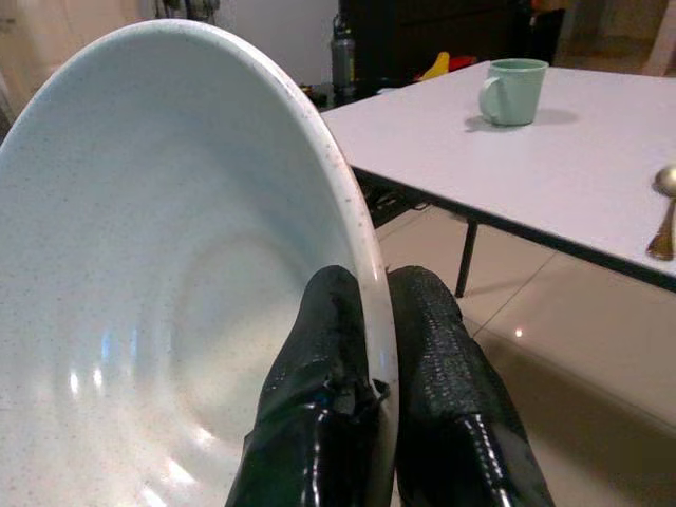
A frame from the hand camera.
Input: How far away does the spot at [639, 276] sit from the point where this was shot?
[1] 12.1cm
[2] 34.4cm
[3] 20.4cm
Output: [2]
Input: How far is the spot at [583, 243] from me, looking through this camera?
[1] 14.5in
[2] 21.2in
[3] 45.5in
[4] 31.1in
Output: [1]
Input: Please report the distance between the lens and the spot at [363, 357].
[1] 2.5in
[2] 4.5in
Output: [1]
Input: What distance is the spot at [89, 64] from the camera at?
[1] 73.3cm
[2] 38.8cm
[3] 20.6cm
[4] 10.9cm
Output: [4]
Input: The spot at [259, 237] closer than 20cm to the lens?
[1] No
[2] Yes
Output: [2]
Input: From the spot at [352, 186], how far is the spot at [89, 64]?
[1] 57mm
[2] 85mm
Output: [2]
